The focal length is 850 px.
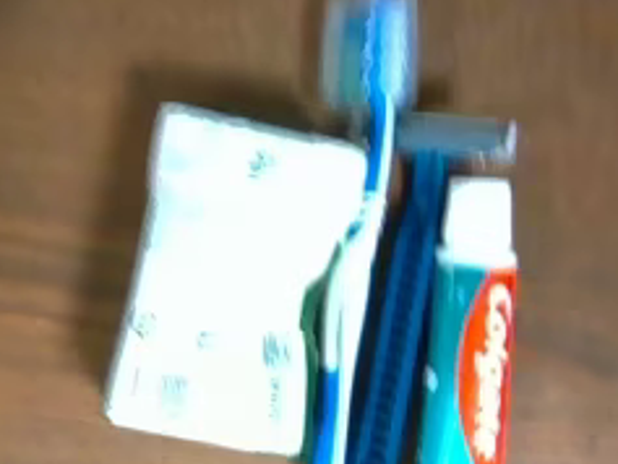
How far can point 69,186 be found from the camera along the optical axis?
24.0 cm

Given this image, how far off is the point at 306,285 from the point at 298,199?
2.3 centimetres

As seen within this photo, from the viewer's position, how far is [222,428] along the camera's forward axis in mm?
215

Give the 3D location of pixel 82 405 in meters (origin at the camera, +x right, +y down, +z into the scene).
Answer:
(-0.066, 0.051, 0.238)

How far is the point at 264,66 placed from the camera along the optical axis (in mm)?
256

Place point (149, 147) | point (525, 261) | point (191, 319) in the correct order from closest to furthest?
1. point (191, 319)
2. point (149, 147)
3. point (525, 261)

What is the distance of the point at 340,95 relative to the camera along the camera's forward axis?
24.5 centimetres

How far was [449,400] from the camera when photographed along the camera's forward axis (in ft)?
0.814

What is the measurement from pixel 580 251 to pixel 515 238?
0.020 meters

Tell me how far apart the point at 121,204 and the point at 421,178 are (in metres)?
0.087

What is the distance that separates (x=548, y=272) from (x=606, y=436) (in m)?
0.053

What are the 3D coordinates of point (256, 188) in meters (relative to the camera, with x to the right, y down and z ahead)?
(-0.014, -0.011, 0.220)

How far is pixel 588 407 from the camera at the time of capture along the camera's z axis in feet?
0.909

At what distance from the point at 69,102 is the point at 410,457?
146mm

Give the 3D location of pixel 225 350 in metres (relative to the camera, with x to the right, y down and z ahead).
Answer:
(-0.021, 0.030, 0.215)

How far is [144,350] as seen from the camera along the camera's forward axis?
213 millimetres

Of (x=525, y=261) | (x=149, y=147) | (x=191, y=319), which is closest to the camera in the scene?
(x=191, y=319)

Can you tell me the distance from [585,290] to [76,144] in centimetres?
15.8

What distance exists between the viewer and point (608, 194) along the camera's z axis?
0.281 m

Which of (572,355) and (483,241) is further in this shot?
(572,355)

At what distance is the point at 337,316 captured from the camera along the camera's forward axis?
24.2 cm

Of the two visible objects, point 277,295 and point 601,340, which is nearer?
point 277,295

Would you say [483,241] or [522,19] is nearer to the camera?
[483,241]
